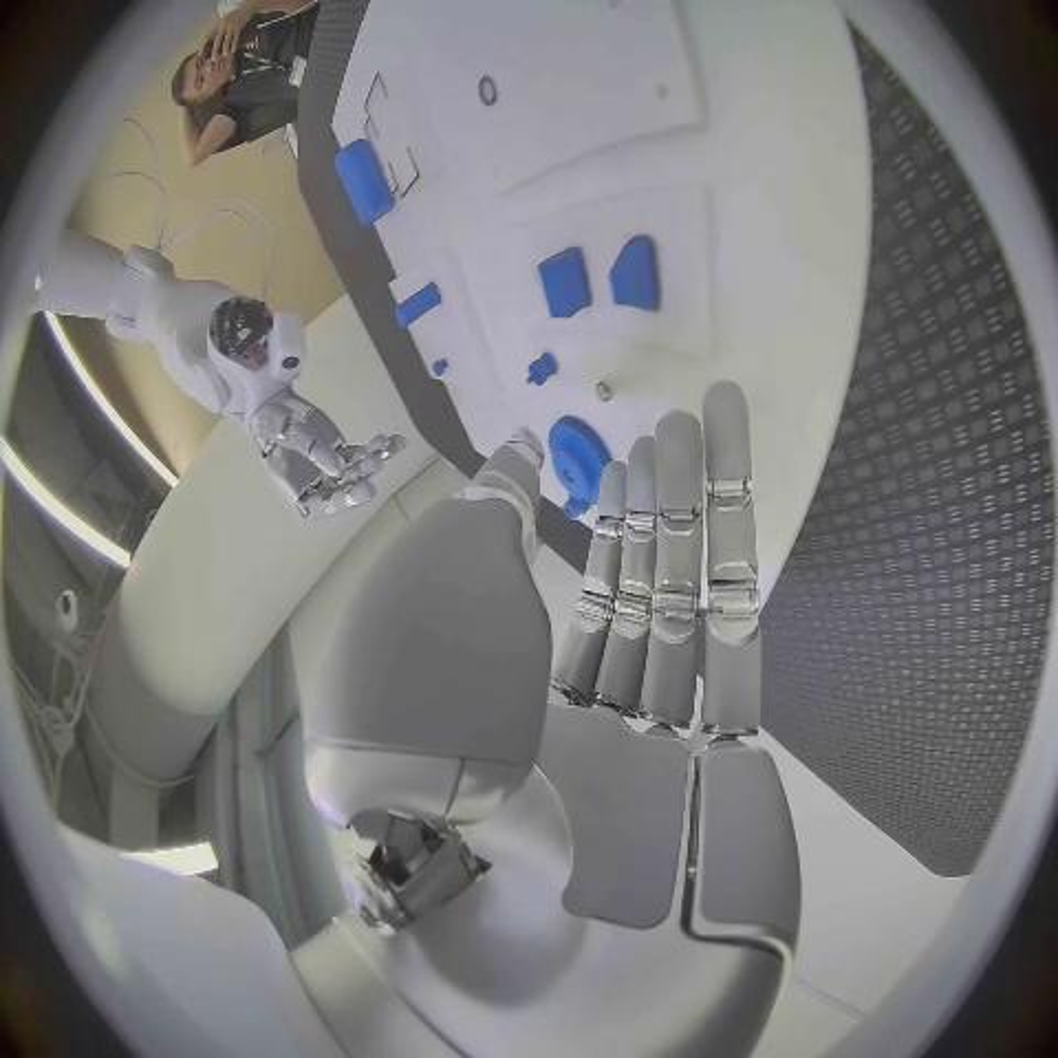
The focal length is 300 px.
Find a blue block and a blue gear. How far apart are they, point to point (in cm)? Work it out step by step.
Blue block: at (563, 276), depth ≈ 10.8 cm
Blue gear: at (578, 452), depth ≈ 19.7 cm
Difference across the image ≈ 4.7 cm
Depth difference = 19.7 − 10.8 = 8.9 cm
Straight-line distance = √(difference across the image² + depth difference²) = √(4.7² + 8.9²) = 10.1 cm
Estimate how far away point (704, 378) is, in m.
0.11
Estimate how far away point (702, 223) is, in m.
0.07
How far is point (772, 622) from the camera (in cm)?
15.8
